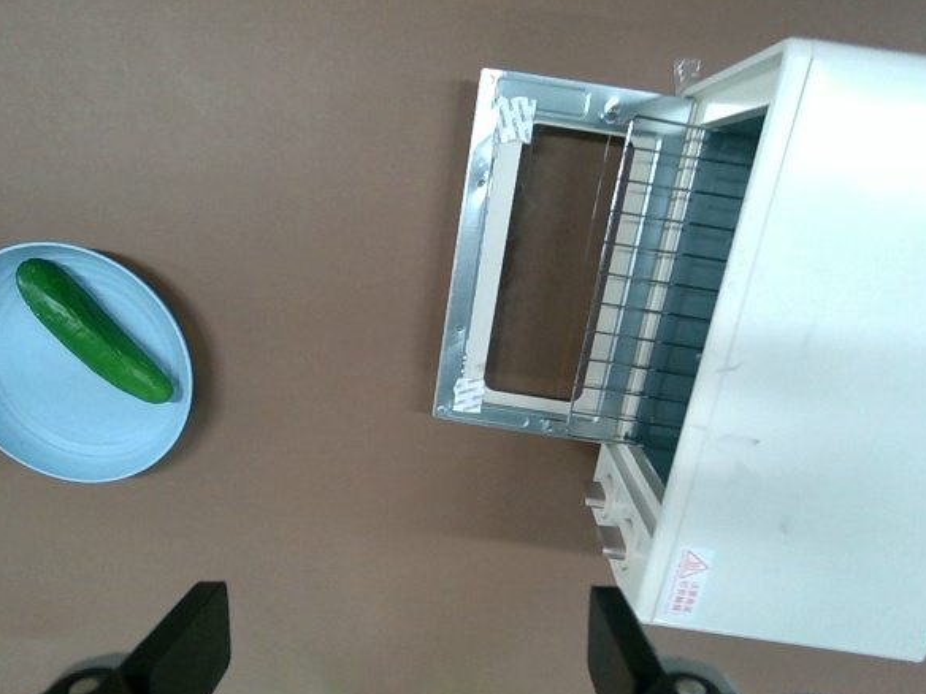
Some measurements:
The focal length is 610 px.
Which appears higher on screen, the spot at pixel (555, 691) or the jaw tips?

the jaw tips

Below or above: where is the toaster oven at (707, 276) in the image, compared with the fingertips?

above

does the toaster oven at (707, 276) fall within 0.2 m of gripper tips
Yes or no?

no

